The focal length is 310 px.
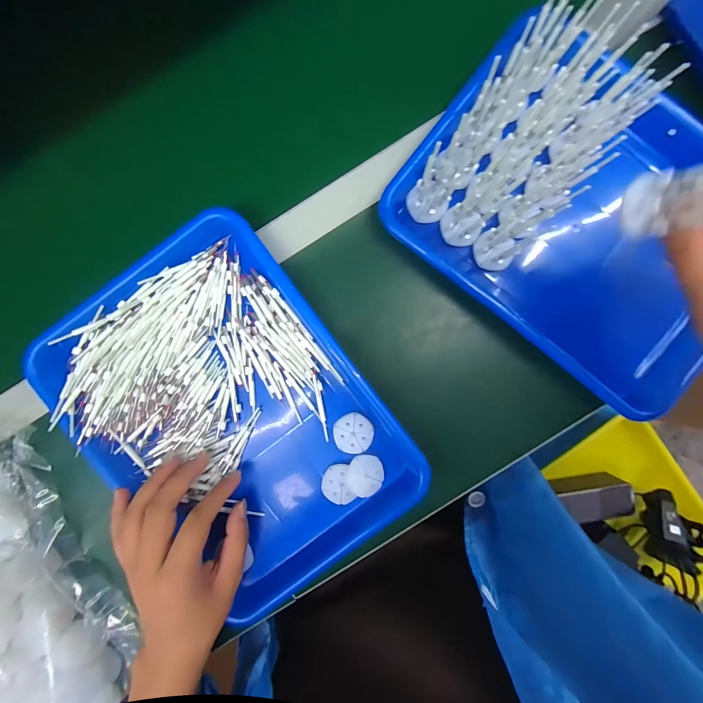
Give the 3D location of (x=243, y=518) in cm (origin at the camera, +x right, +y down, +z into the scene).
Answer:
(-10.0, 15.5, 28.6)

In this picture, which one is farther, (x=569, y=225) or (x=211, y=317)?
(x=569, y=225)

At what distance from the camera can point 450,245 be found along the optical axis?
30.3 cm

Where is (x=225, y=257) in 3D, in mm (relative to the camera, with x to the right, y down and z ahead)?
(-122, -91, 298)

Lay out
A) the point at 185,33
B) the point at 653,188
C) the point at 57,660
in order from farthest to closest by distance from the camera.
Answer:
the point at 185,33 > the point at 57,660 > the point at 653,188

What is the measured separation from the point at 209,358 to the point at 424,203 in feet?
0.836

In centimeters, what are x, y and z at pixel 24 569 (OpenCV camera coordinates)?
(-29.7, 19.8, 28.2)

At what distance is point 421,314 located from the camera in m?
0.325

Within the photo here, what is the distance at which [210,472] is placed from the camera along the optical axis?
30.4 centimetres

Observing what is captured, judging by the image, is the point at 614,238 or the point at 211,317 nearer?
the point at 211,317

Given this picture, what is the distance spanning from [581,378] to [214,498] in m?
0.348

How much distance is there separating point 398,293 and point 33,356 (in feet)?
1.111

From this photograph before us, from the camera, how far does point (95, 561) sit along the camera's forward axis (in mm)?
307

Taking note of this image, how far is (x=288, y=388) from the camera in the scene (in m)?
0.306

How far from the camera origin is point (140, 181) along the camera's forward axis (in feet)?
2.009

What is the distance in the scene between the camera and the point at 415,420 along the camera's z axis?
330 millimetres

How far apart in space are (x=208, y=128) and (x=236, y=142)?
2.07 inches

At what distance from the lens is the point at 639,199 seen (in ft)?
0.680

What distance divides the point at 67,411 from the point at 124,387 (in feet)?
0.164

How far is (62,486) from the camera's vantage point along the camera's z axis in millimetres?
304

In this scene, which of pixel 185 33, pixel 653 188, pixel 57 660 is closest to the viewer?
pixel 653 188

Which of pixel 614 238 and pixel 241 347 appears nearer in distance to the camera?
pixel 241 347

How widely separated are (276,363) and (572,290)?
14.10 inches
